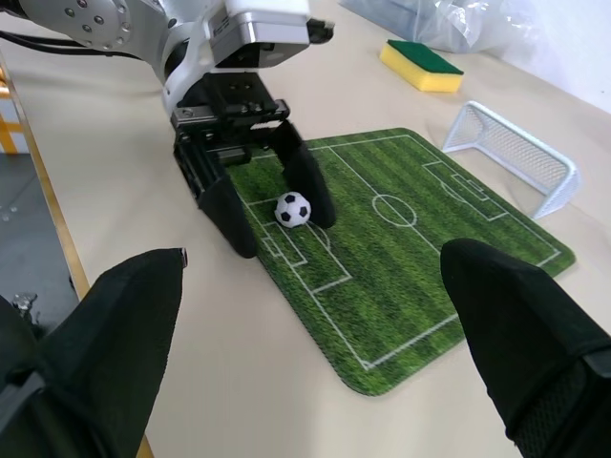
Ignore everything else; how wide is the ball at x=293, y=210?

2.2 centimeters

